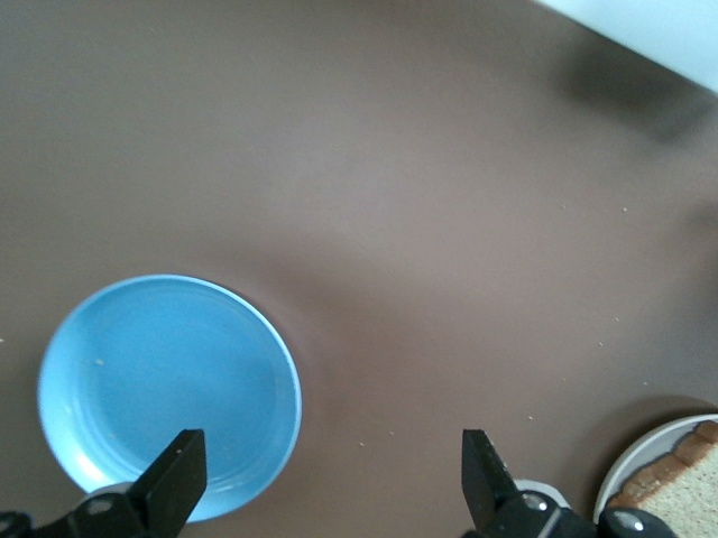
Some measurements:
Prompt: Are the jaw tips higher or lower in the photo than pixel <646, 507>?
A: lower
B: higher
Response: B

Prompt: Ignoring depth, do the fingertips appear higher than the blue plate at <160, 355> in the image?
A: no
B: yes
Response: A

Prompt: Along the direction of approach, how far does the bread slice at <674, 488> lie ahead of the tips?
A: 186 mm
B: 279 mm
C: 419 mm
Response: A

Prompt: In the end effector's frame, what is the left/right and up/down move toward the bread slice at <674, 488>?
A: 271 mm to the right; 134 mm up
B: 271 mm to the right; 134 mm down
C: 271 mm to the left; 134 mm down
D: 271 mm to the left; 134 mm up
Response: B

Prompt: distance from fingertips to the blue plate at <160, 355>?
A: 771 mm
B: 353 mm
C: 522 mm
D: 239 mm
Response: D

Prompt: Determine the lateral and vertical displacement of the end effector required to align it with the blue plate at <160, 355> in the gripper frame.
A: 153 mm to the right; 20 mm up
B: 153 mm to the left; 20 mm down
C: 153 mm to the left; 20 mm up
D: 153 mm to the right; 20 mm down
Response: B

